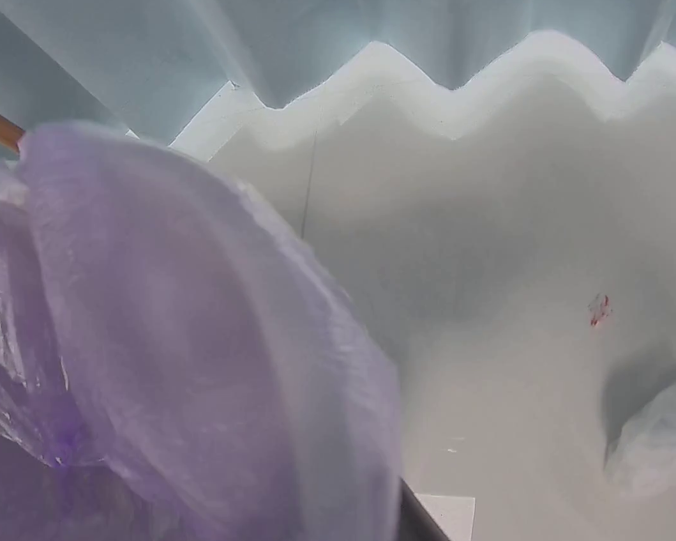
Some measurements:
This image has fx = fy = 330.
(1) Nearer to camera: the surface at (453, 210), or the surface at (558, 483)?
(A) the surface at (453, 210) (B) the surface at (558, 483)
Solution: B
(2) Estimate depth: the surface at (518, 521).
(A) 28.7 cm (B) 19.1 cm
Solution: B
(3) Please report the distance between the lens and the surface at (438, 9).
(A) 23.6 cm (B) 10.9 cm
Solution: A
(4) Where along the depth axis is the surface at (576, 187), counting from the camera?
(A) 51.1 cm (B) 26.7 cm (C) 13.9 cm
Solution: B
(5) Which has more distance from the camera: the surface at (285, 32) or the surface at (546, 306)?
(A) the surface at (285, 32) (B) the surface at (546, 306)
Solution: A
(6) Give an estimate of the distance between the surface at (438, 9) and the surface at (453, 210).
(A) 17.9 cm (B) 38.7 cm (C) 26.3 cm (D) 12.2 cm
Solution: A
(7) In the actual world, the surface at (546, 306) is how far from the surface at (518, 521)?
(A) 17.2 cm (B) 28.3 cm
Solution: A
